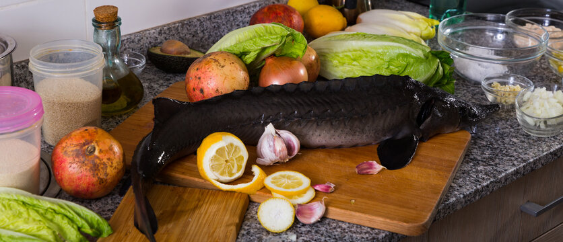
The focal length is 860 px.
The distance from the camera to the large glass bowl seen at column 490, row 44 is 5.6 feet.
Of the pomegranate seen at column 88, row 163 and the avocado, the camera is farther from the avocado.
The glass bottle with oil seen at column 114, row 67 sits 4.4 feet from the camera.
